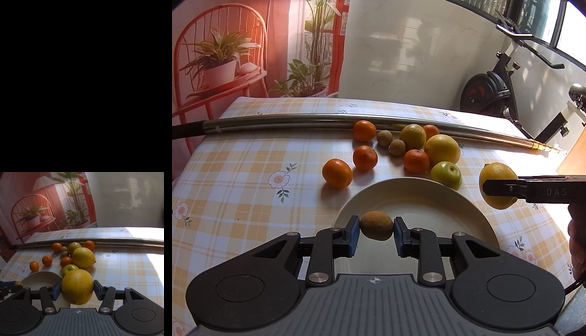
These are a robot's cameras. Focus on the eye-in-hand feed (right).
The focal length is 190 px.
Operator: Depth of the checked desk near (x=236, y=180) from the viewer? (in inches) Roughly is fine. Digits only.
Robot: 9
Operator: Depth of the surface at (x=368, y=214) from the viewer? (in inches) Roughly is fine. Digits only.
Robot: 6
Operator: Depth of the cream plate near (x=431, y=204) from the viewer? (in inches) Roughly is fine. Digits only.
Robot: 10
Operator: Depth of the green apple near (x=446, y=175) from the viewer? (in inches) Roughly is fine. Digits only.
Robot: 10
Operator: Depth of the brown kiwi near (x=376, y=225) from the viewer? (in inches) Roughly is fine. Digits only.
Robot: 6
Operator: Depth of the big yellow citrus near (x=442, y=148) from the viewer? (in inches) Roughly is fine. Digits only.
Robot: 11
